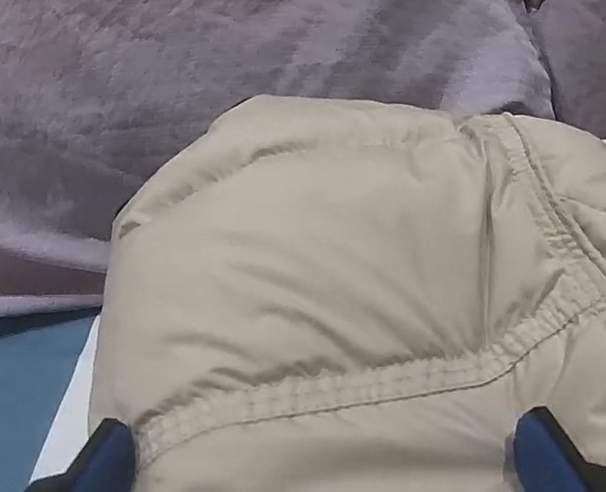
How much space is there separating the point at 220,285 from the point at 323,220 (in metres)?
0.031

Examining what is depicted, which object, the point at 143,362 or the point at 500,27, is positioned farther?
the point at 500,27

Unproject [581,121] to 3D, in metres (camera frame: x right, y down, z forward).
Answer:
(0.171, -0.081, 0.284)

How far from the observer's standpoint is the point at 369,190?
0.460 feet

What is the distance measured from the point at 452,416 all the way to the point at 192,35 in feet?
0.749

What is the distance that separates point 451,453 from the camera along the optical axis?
10.3 cm

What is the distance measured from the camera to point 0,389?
0.829 feet

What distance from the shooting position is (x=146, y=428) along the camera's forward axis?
10.9 centimetres

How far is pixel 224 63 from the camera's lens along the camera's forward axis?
260mm

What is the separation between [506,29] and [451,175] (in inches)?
7.39

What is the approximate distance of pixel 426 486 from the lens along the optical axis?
0.318ft

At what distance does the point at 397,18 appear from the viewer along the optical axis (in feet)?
0.869

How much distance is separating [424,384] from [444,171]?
0.212 ft

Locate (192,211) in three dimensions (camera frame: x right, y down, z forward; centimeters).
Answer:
(-3.1, -1.0, 14.5)

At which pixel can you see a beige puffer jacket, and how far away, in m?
(415, 415), 0.108 m

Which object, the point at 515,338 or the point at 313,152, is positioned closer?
the point at 515,338

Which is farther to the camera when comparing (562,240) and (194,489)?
(562,240)

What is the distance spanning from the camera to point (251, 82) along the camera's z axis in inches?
10.41
